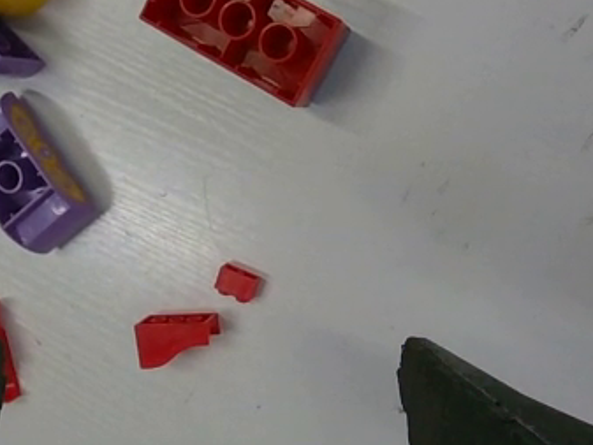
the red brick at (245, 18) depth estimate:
0.245 m
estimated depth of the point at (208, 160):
0.276 m
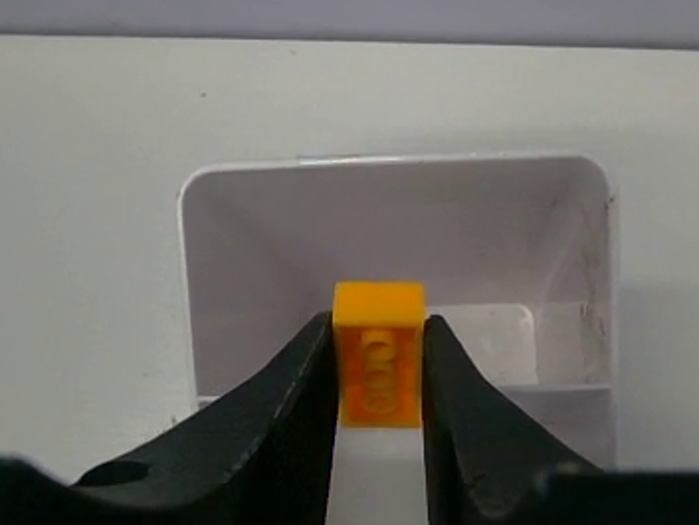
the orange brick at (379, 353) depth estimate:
0.120 m
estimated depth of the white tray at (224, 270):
0.194 m
